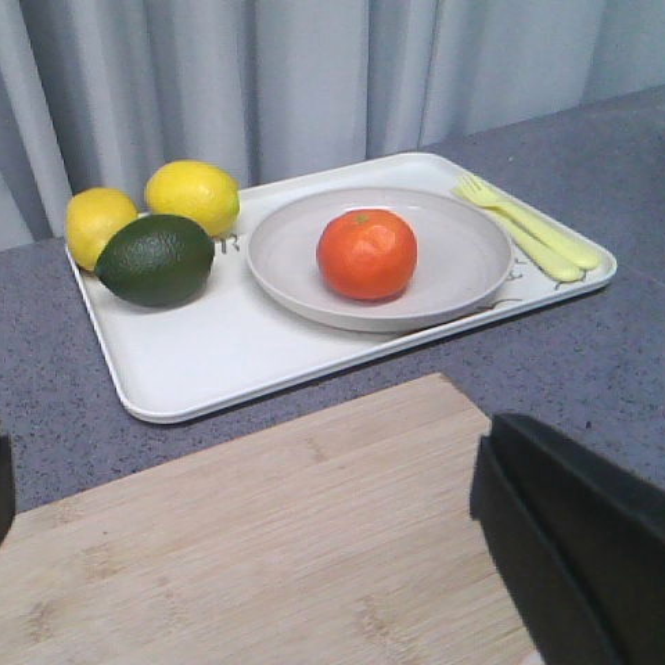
finger alignment to the wooden cutting board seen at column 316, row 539:
right: 1.5 inches / down: 5.6 inches
the orange seen at column 366, row 252 distance from fingertips:
14.1 inches
the tray seen at column 218, row 352 left or right of hand:
left
